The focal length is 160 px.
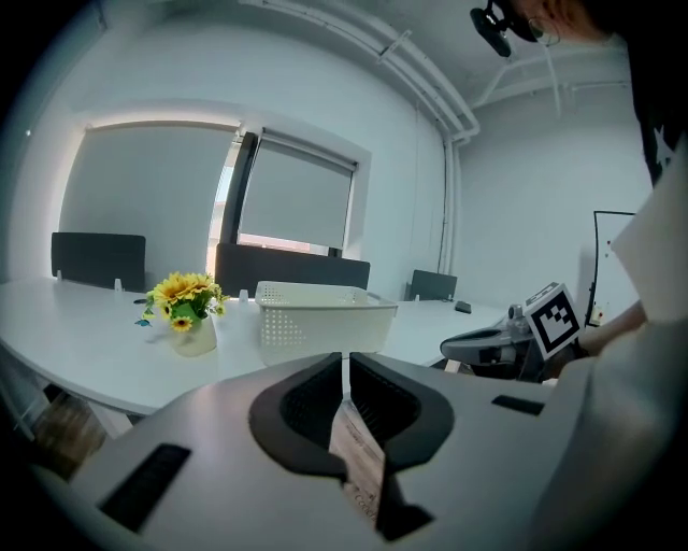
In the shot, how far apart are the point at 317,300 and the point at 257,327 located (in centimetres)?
21.8

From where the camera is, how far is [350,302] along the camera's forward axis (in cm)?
61.5

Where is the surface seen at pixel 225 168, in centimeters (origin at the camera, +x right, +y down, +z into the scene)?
(-65.8, -59.4, 68.7)

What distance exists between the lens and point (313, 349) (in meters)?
0.331

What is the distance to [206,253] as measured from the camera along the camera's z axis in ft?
2.283

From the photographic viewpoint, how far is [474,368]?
0.571 feet

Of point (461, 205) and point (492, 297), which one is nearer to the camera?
point (492, 297)

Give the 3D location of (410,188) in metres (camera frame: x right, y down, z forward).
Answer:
(0.557, -0.720, 1.207)

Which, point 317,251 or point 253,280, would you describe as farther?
point 317,251

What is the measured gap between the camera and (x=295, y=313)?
29.2 centimetres

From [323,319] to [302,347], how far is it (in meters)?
0.076

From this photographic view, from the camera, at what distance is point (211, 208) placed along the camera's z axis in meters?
0.673

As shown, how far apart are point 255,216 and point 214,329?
2.424ft

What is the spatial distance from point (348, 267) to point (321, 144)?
33.59 inches

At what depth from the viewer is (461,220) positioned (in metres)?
1.584

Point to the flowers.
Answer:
[185, 296]

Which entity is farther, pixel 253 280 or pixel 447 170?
pixel 447 170

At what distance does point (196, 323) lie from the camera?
0.855 ft
